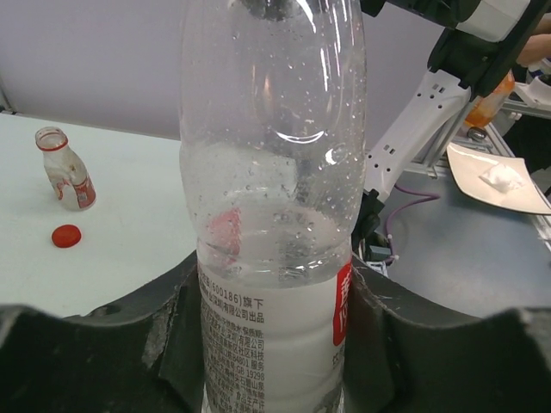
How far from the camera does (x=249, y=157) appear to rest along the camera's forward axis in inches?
3.55

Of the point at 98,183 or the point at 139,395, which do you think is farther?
the point at 98,183

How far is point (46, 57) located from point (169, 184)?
1.295ft

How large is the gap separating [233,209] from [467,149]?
955mm

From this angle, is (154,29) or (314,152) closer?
(314,152)

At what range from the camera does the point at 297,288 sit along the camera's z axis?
0.089 meters

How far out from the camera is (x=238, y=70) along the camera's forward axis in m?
0.086

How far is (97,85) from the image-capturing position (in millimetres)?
745

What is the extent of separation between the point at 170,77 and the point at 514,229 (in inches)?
32.29

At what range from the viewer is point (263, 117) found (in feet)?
0.290

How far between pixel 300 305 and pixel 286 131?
1.84 inches

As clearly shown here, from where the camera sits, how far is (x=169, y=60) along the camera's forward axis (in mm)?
702

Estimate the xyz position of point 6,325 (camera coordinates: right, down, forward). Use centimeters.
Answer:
(-3.1, 1.3, 3.8)

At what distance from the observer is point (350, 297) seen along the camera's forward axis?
0.344 feet

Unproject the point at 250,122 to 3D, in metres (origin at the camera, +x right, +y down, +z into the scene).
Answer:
(-0.007, -0.023, 0.089)

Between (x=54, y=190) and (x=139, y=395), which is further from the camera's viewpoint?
(x=54, y=190)

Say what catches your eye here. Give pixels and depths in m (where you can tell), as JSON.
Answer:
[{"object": "label", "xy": [263, 340], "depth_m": 0.094}, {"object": "clear bottle", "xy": [274, 163]}]

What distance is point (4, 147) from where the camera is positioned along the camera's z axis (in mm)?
654
